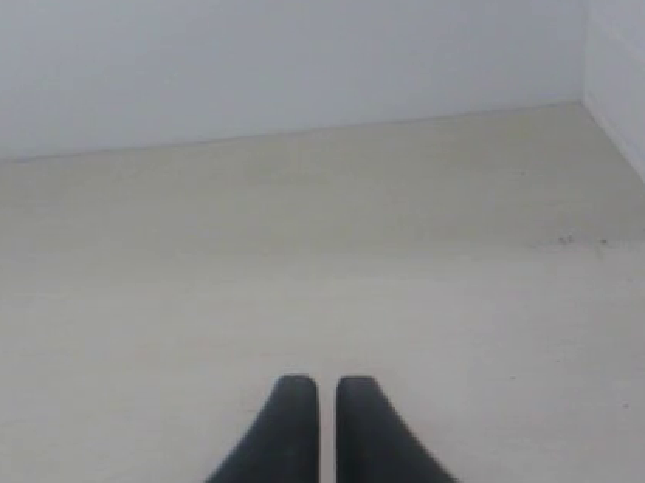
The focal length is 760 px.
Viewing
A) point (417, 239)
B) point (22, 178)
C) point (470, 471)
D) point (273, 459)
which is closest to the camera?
point (273, 459)

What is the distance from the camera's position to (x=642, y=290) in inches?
16.69

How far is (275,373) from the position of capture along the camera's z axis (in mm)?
401

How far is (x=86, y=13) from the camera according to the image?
24.86 inches

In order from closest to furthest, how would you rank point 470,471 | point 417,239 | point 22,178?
point 470,471 < point 417,239 < point 22,178

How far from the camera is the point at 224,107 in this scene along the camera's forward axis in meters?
0.670

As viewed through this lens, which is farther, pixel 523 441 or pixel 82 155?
pixel 82 155

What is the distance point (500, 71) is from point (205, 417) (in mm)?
412

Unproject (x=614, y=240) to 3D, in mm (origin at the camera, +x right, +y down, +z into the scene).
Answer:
(180, 0, 469)

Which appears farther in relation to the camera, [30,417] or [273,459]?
[30,417]

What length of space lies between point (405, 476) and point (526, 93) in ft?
2.034

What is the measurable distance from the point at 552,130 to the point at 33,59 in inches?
17.10

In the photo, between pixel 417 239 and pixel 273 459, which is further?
pixel 417 239

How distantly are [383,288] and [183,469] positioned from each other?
163 mm

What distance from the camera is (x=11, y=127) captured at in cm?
68.4

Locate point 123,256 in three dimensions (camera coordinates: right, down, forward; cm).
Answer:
(-13.7, 1.0, 52.6)

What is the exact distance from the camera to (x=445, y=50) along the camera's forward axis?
64.1 centimetres

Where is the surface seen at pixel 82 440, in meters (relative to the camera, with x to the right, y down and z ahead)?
(-0.118, 0.098, 0.376)

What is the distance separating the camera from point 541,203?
518 mm

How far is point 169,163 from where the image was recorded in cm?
65.3

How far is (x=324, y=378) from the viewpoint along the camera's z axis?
39.3 cm

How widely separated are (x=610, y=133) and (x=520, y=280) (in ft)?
0.689

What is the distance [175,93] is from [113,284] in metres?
0.230
